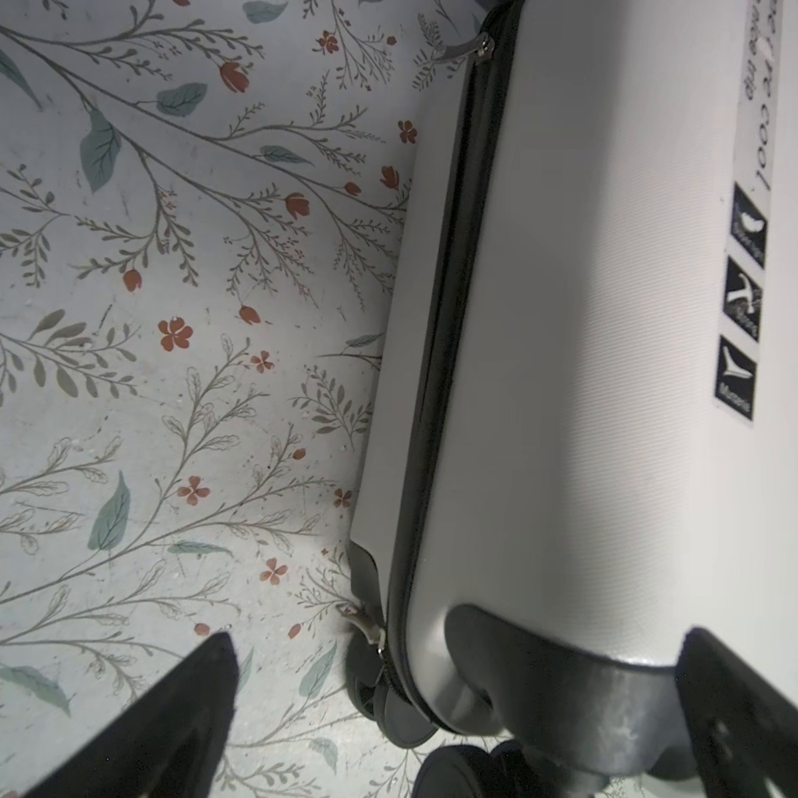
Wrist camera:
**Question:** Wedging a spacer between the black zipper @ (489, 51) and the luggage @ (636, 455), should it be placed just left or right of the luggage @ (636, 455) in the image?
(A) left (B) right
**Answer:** A

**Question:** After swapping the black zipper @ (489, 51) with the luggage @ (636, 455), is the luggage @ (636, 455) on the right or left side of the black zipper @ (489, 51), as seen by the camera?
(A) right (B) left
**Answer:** B

